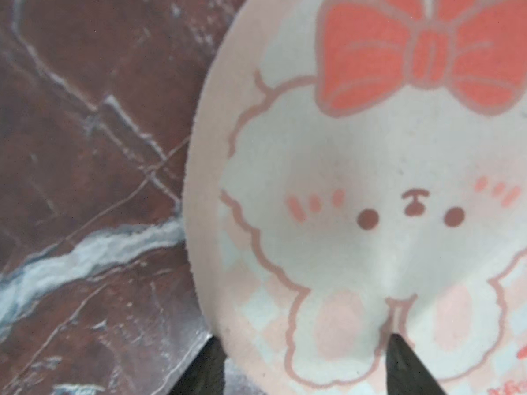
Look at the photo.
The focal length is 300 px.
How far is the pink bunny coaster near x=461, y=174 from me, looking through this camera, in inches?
3.1 inches
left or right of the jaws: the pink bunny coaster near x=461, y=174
right
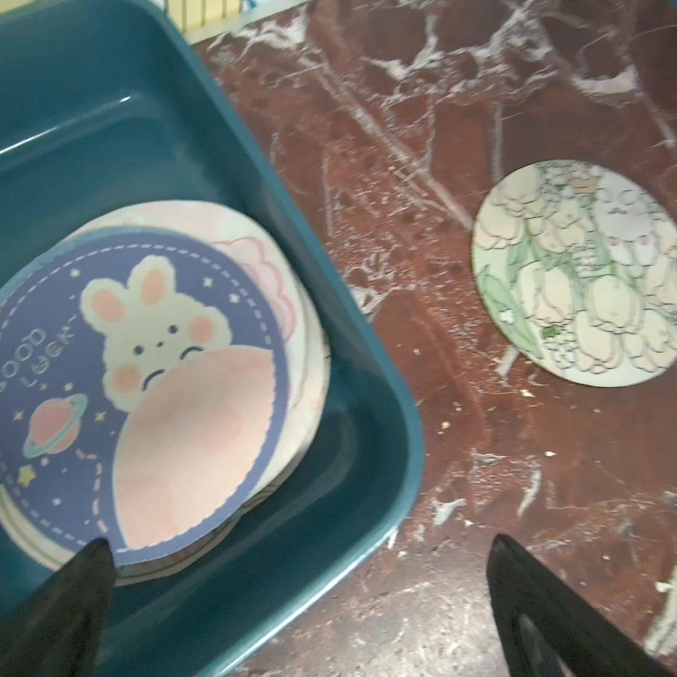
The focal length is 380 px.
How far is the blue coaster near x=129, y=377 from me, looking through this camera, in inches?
8.7 inches
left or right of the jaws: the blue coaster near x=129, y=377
left
